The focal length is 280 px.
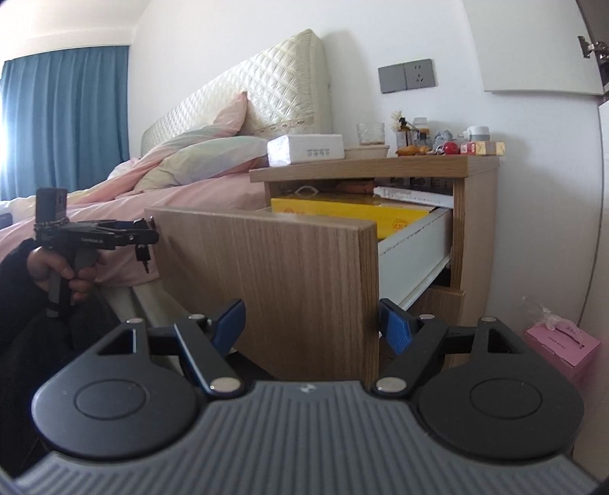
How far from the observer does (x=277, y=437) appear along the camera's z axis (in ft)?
0.135

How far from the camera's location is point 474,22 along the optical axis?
1.544 ft

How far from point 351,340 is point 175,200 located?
51.2cm

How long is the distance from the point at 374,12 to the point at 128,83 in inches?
119.53

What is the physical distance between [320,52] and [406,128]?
41.0 cm

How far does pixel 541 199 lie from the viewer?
1.706 feet

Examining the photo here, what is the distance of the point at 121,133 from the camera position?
2518mm

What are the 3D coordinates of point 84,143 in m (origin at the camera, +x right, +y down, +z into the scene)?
(-2.398, -0.990, 2.174)

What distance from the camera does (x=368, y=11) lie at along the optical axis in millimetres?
665

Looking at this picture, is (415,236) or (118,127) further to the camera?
(118,127)

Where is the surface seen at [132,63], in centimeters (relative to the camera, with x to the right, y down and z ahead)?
(-194.8, -190.4, 221.9)

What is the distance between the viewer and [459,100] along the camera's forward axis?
60.1cm

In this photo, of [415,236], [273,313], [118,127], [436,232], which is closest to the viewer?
[273,313]

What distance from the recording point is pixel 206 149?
0.661 metres

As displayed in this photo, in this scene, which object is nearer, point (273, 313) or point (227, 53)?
point (273, 313)

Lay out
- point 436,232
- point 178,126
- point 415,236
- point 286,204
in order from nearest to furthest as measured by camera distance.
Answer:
point 415,236
point 436,232
point 286,204
point 178,126

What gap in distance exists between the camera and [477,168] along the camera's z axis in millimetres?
296

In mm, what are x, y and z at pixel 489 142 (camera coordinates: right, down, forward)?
(264, -138, 339)

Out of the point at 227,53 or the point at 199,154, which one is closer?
the point at 199,154

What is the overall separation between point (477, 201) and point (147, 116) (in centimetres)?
259.2

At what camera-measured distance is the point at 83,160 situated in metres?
2.197

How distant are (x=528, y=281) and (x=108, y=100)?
146.47 inches

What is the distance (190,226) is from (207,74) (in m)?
1.430
